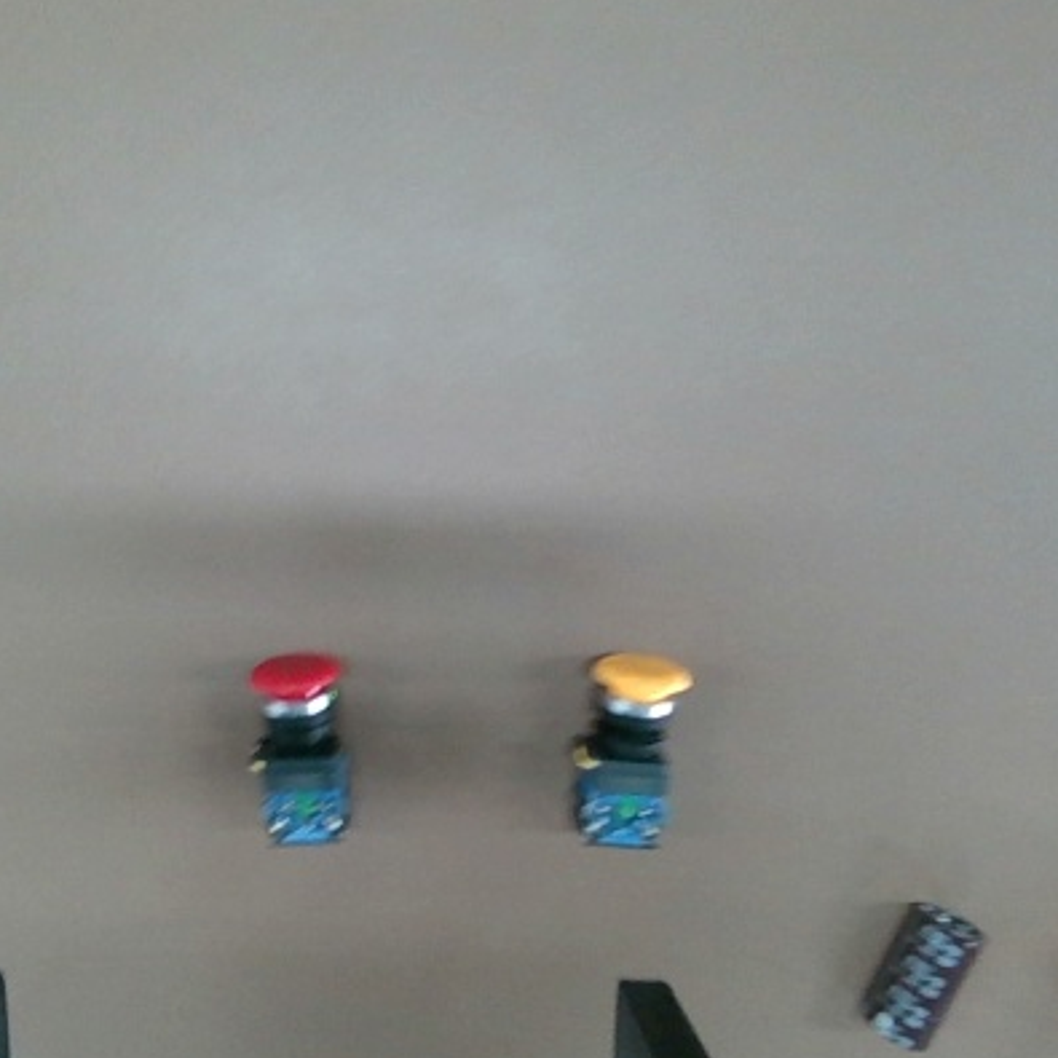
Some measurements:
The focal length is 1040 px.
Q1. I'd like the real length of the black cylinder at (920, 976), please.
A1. Around 67 millimeters

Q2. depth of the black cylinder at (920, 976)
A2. Around 468 millimeters

